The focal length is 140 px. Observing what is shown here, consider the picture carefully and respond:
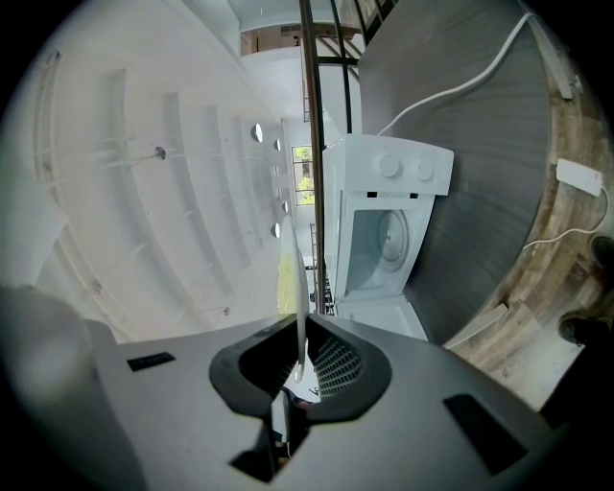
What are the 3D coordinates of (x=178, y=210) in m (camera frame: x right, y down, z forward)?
(-2.842, -0.759, 2.576)

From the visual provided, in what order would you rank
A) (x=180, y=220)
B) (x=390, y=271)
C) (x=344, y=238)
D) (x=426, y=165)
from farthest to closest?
(x=180, y=220) → (x=390, y=271) → (x=344, y=238) → (x=426, y=165)

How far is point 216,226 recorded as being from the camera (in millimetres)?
3952

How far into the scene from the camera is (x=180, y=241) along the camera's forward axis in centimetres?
263.2

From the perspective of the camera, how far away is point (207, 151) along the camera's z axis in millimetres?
3225

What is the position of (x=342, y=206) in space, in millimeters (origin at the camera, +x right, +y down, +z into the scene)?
(79, -83, 309)

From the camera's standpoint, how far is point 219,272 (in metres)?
3.968

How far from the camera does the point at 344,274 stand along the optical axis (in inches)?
16.10

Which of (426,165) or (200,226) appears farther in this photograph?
(200,226)

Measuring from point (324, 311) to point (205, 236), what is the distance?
3554 mm

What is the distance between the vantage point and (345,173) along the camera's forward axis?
0.810ft

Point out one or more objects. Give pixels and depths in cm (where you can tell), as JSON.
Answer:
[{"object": "plate", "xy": [291, 268]}, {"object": "microwave", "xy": [383, 231], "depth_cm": 53.2}]

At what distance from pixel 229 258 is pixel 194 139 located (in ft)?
12.127

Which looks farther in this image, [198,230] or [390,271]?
[198,230]

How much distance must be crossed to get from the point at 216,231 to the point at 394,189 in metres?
4.685

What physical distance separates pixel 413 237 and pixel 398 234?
72 mm

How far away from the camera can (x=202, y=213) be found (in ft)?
10.929

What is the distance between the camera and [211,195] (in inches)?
145.18
